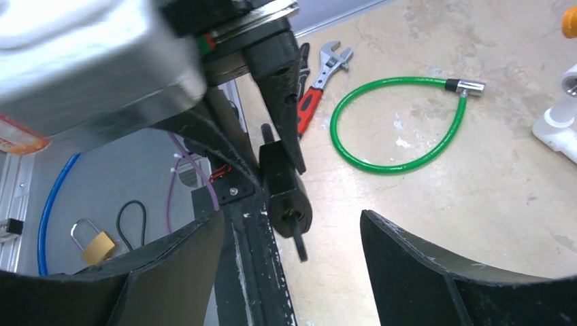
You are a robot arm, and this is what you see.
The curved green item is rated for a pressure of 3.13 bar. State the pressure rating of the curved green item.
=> 3.13 bar
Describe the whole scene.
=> A white and black gripper reaches in from the upper left, holding a black object, while two dark fingers show at the bottom edge. On the pale, marked surface are a red-handled adjustable wrench and a curved green hose with a metal end. A grey area on the left holds a brass padlock and blue, black and purple cables, and part of a white object shows at the right edge.
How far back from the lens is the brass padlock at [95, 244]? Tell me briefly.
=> 52.2 centimetres from the camera.
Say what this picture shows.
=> A robot gripper holds a black object above a surface with a red-handled wrench, a green hose and a grey area holding a padlock and cables.
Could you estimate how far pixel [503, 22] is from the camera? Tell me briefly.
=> Approximately 53.9 centimetres.
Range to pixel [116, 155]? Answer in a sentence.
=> It's about 61.9 centimetres away.
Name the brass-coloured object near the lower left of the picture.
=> A padlock
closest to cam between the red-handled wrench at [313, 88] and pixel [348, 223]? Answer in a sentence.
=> Pixel [348, 223] is closest.
